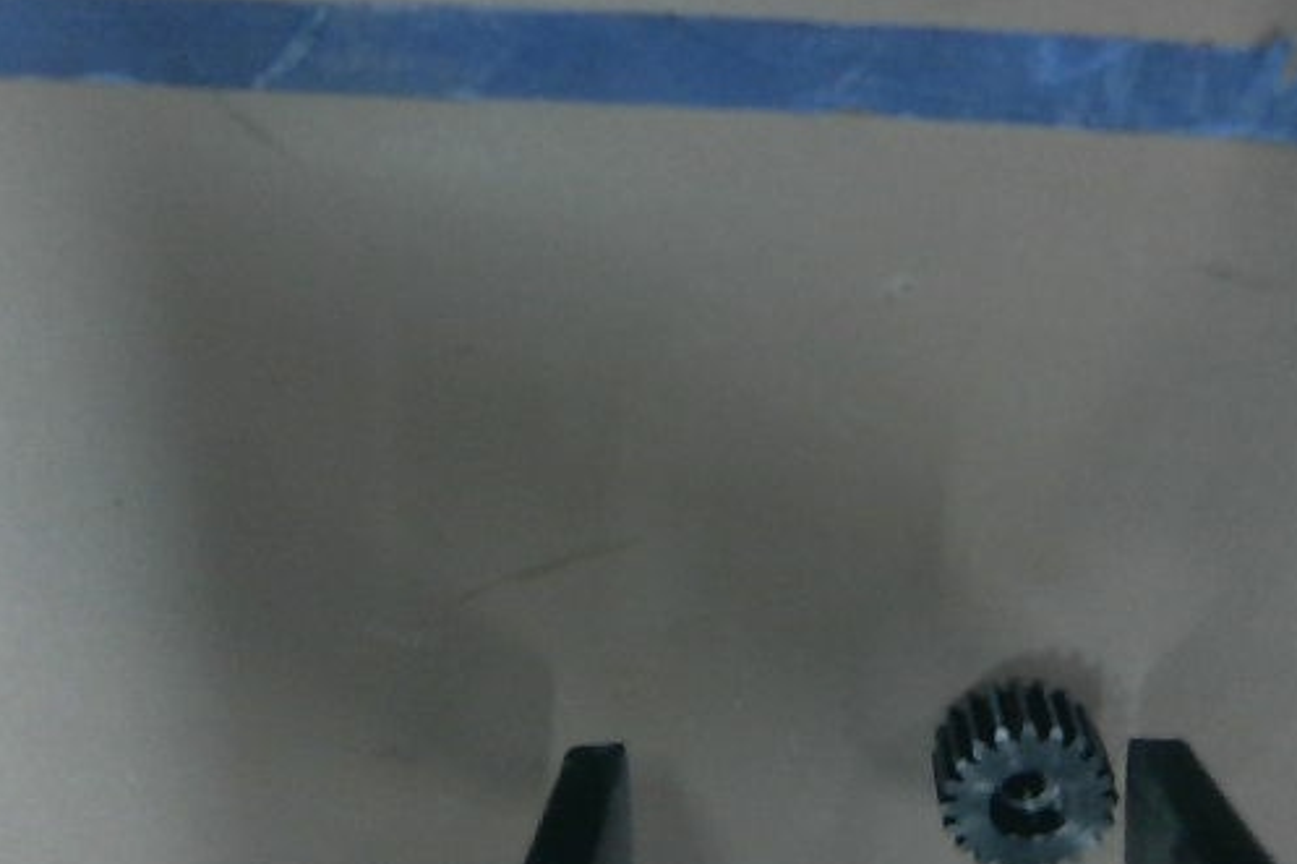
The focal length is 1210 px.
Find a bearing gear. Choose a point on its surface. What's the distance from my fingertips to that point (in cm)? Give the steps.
Where the fingertips would meet: pixel (873, 799), depth ≈ 16.0 cm
Bearing gear: pixel (1024, 779), depth ≈ 15.0 cm
Forward = object depth − fingertip depth = 15.0 − 16.0 = -1.0 cm
Right of the fingertips ≈ 1.8 cm
Down from the fingertips ≈ -0.6 cm
Distance = √(forward² + right² + down²) = √((-1.0)² + 1.8² + (-0.6)²) = 2.1 cm
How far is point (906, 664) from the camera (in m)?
0.155
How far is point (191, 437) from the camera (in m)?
0.149
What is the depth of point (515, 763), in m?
0.161
